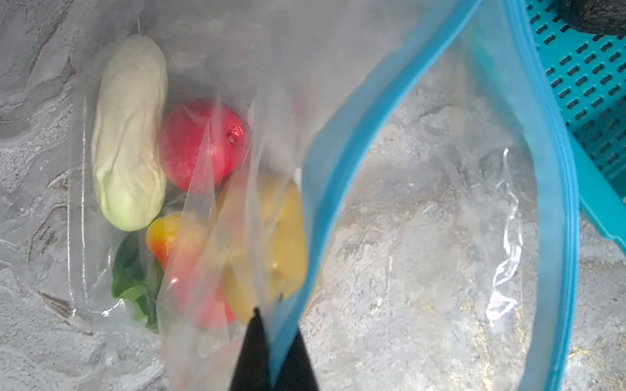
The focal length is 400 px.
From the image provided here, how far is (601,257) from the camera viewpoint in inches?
12.36

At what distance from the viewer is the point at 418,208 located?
12.15 inches

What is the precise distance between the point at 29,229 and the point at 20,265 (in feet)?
0.086

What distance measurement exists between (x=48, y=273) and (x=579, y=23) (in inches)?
16.73

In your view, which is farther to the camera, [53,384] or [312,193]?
[53,384]

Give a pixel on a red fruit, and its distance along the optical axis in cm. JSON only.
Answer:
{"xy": [204, 145], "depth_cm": 27.0}

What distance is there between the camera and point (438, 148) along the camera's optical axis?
307mm

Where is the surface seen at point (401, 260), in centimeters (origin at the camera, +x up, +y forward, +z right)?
(-4.1, 31.0, 6.3)

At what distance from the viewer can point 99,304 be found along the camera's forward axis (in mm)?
306

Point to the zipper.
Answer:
(397, 60)

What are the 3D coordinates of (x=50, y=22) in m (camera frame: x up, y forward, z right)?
(0.132, 0.291, -0.217)

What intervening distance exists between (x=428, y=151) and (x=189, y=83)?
7.54 inches

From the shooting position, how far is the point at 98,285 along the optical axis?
12.00 inches

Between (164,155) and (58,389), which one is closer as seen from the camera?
(164,155)

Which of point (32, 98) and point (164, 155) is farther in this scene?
point (32, 98)

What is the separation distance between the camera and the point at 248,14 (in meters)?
0.296

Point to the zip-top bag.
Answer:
(340,47)

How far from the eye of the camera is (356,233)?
308 mm

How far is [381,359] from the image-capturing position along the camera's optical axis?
1.029 feet

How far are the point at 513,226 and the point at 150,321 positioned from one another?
0.893ft
